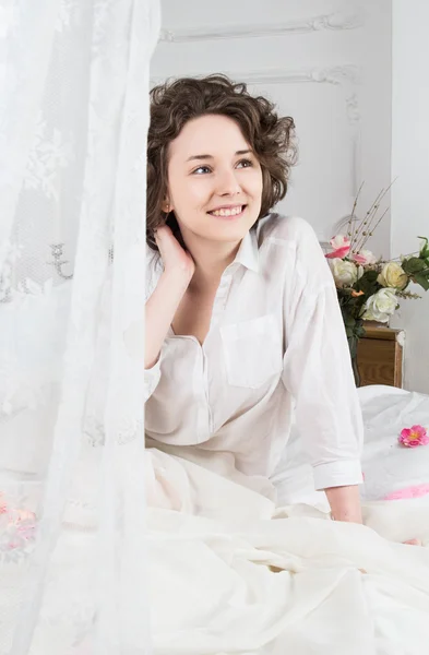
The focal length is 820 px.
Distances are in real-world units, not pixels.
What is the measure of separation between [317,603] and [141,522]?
375 millimetres

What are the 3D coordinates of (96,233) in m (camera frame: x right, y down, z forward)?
(-0.10, -0.08, 0.67)

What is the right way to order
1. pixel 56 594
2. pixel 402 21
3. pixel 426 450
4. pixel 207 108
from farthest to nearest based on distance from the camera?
pixel 402 21 → pixel 426 450 → pixel 207 108 → pixel 56 594

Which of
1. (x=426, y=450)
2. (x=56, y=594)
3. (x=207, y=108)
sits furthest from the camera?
(x=426, y=450)

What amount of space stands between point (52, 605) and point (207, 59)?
3392 mm

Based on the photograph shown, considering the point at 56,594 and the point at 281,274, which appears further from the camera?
the point at 281,274

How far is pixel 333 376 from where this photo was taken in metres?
1.39

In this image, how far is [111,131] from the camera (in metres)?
0.68

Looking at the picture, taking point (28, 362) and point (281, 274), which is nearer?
point (28, 362)

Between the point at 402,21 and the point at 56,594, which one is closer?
the point at 56,594

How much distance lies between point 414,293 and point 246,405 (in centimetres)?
201

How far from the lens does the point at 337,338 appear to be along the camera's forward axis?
1405mm

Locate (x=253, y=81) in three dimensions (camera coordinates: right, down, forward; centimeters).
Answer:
(18, -110, 364)

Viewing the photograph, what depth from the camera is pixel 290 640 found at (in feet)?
2.95

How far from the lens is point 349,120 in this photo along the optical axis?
350 cm

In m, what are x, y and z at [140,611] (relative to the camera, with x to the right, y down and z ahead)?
(-0.06, 0.24, 0.68)

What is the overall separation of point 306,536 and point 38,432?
1.87ft

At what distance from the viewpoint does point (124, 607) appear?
68 cm

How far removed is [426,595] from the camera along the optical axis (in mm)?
1044

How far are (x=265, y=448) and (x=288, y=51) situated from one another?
2.50m

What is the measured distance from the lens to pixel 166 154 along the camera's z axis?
54.9 inches

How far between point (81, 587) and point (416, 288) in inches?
111

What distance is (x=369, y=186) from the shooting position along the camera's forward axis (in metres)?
3.46
